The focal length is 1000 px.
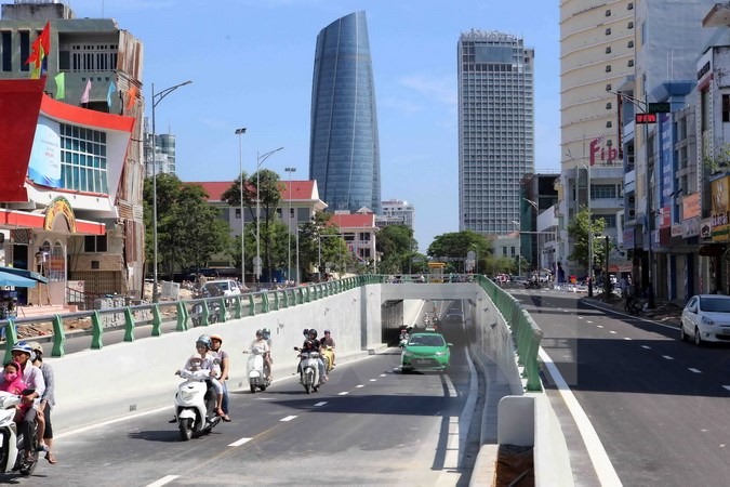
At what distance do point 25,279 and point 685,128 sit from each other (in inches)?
1629

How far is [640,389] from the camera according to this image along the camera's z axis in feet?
65.1

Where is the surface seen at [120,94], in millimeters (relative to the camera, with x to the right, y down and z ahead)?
(-16097, -9794, 65938)

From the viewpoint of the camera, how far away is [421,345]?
1474 inches

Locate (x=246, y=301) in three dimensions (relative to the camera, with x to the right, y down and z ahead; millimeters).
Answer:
(-3724, 1811, 31344)

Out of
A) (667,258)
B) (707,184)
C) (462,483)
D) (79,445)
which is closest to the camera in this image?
(462,483)

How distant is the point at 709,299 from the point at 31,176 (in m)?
32.4

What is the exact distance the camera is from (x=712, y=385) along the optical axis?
20281mm

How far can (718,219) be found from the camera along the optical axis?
46.7m

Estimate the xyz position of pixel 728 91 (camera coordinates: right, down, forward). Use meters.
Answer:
(19.15, -8.01, 52.75)

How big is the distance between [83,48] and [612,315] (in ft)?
129

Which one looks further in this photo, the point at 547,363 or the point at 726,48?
the point at 726,48

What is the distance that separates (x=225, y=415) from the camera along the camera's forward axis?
50.0ft

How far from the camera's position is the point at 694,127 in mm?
58312

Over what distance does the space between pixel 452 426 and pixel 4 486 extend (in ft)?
24.4

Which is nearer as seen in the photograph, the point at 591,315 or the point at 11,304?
the point at 11,304

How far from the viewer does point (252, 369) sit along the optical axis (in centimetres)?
2308

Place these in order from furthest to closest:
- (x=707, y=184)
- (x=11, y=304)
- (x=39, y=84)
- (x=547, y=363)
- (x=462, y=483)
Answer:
(x=707, y=184), (x=39, y=84), (x=11, y=304), (x=547, y=363), (x=462, y=483)

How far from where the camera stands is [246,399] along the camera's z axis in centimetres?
2144

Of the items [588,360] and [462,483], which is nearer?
[462,483]

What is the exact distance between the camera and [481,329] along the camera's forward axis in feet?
167

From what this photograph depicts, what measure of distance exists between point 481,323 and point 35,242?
22.9 meters

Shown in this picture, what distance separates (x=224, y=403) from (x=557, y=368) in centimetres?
1058
